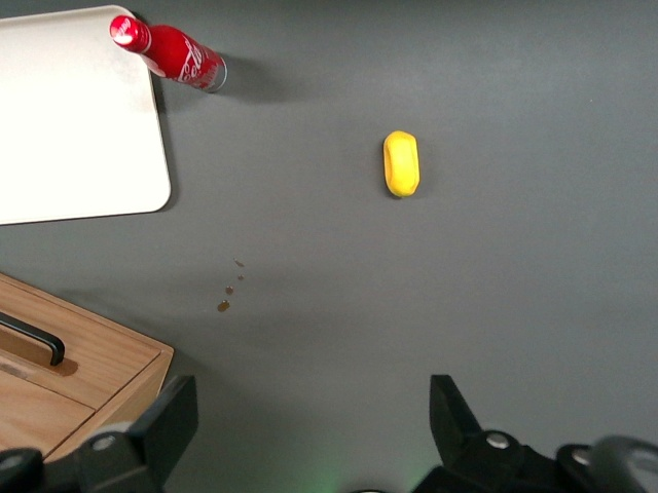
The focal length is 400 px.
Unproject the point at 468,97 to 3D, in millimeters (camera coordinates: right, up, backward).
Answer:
(172, 193, -506)

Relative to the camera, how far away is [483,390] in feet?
1.961

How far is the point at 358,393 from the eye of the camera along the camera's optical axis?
2.010ft

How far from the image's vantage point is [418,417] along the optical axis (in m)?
0.615

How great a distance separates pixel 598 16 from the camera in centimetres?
47.6

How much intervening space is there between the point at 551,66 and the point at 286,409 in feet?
2.008

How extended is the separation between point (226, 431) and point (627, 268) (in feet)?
2.134

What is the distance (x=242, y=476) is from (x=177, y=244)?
0.405 m

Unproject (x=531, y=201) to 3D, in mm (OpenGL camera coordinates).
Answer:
(265, 61, -530)

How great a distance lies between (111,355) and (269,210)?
297 millimetres

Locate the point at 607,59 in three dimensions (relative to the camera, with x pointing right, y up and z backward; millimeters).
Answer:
(338, 233, -485)

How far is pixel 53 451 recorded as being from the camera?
15.41 inches

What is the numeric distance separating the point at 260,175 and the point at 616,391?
611 mm

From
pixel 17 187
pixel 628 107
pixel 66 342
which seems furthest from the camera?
pixel 17 187

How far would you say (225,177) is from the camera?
55.0 cm

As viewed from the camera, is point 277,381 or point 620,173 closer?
point 620,173

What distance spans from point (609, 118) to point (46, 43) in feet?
2.437

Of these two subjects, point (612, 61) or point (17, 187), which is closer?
point (612, 61)

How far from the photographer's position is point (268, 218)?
22.02 inches

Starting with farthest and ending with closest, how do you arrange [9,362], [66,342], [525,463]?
[66,342] > [9,362] > [525,463]

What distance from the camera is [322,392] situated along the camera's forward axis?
24.26 inches

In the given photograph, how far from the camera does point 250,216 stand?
56.0 cm

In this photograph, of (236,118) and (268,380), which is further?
(268,380)
